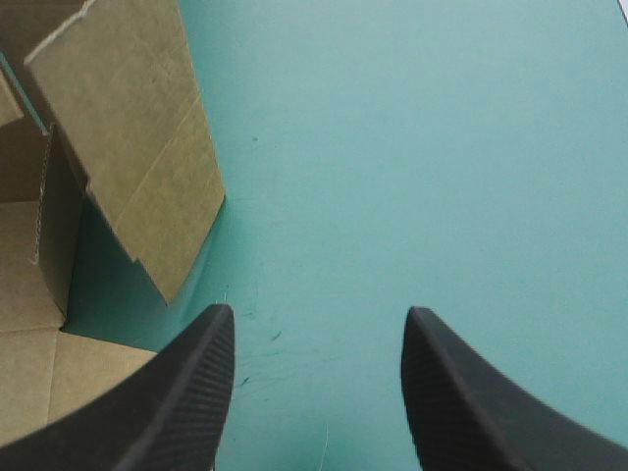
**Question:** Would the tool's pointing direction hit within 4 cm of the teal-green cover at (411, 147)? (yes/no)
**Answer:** No.

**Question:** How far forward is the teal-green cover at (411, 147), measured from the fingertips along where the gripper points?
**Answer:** 27.6 cm.

